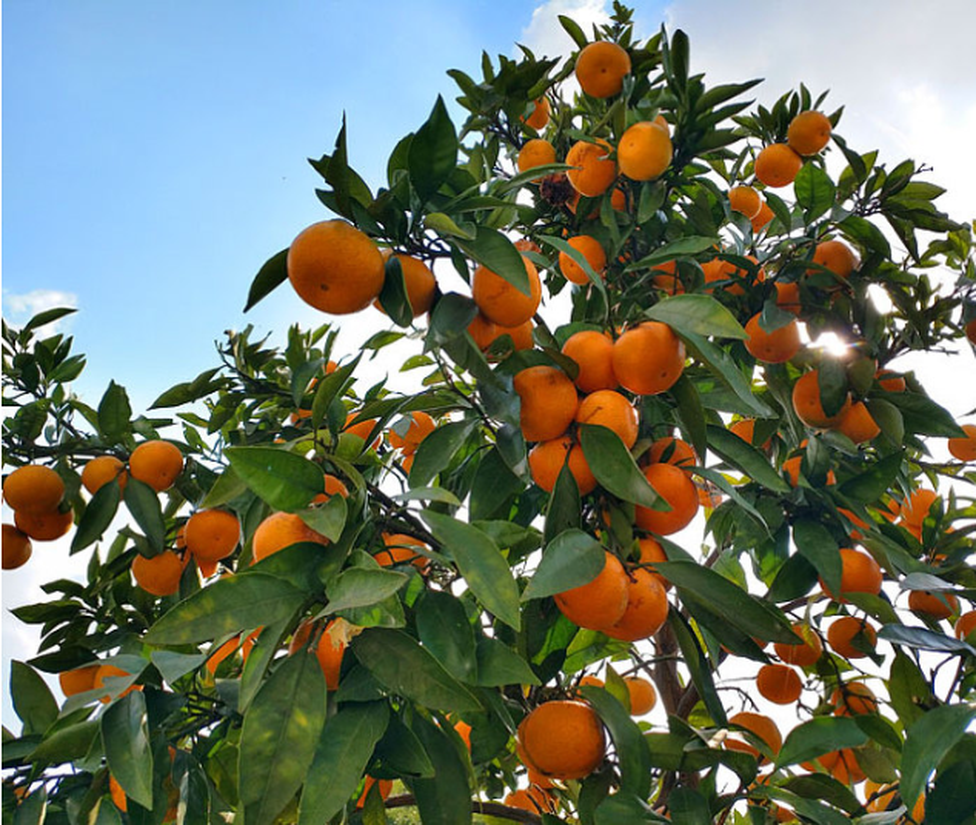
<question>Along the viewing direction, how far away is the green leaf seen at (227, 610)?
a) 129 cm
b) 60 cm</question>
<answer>b</answer>
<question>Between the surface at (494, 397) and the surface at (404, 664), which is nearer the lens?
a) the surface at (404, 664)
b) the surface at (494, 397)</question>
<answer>a</answer>
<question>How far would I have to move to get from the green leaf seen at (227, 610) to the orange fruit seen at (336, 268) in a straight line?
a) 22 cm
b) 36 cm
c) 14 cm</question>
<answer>a</answer>
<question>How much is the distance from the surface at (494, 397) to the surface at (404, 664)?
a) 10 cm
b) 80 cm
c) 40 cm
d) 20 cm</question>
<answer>d</answer>
